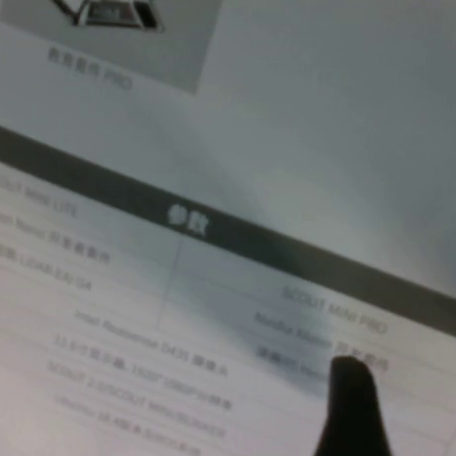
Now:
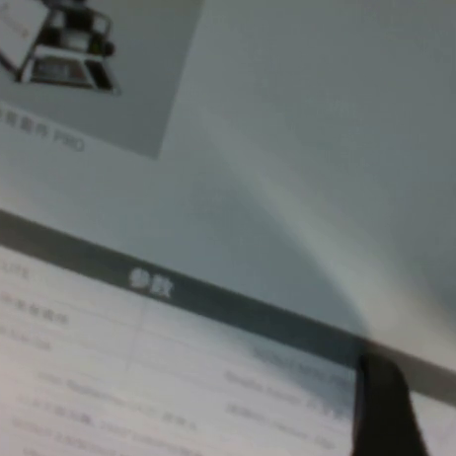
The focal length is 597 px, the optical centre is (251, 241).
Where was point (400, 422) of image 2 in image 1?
on the gripper
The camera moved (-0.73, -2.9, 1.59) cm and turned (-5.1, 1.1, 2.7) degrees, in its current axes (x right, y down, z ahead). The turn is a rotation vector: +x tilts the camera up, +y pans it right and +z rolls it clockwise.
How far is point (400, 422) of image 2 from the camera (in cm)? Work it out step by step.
Match in image 1: it moves with the camera, so can't triangulate
Depth ≈ 9.1 cm
